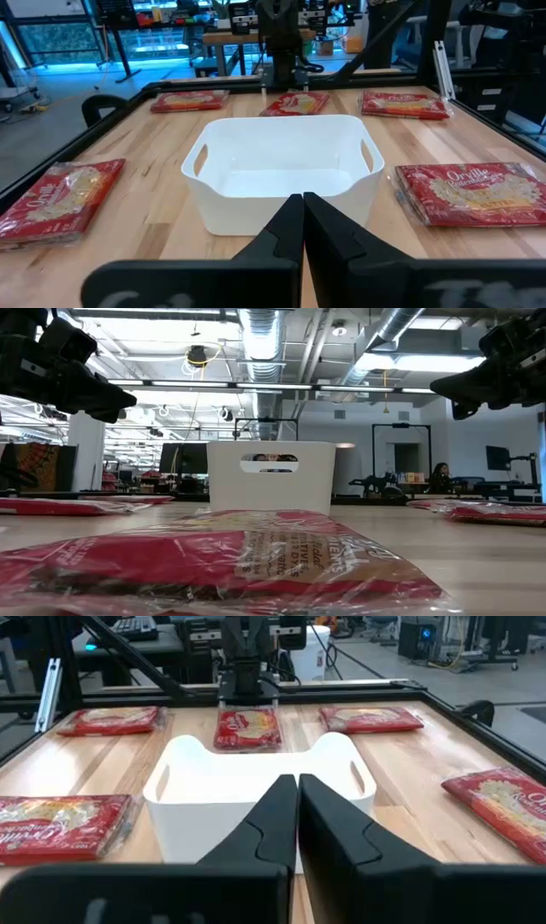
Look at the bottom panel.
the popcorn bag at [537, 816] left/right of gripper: Right.
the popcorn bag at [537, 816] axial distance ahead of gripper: 8.6 inches.
